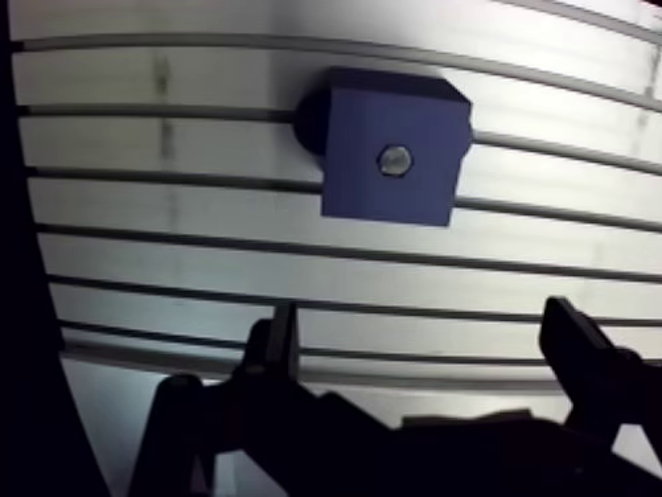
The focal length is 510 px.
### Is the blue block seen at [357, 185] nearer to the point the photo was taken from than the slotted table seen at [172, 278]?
Yes.

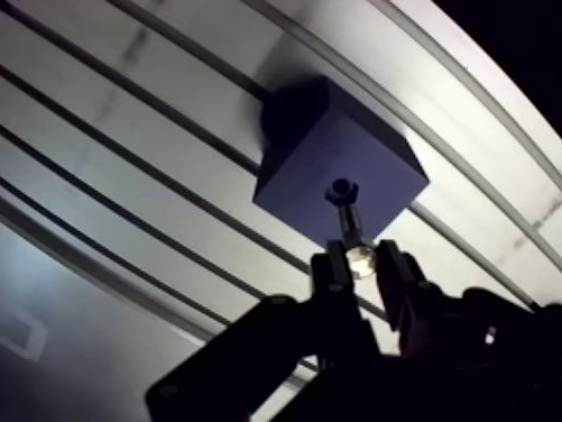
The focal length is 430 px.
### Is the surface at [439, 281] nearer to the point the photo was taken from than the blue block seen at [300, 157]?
No.

